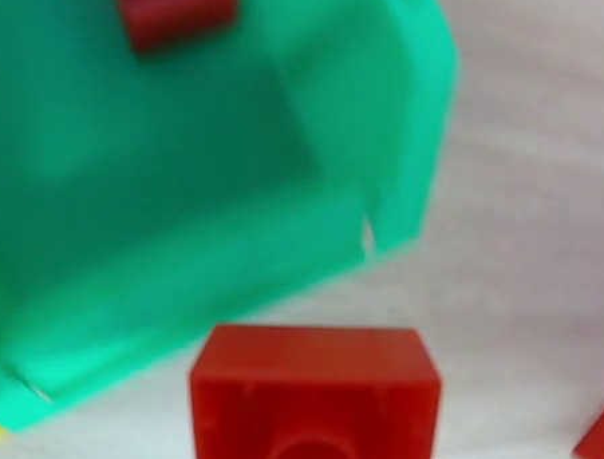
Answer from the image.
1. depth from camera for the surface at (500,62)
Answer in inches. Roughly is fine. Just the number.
7
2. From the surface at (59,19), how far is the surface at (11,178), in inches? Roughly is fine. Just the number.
2
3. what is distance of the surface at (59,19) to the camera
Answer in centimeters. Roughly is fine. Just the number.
15
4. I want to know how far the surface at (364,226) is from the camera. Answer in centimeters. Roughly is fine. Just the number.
13
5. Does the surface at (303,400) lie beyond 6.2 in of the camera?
No
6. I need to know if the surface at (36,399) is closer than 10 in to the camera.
Yes
